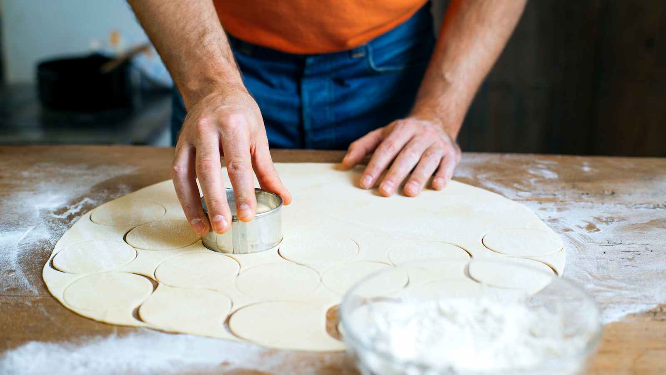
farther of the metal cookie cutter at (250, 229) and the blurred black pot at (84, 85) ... blurred black pot
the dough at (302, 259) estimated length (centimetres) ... 49.8
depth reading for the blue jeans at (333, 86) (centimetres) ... 120.5
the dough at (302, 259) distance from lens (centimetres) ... 83.7
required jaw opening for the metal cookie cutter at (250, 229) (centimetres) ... 8.3
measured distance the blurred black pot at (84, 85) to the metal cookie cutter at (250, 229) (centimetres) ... 90.2
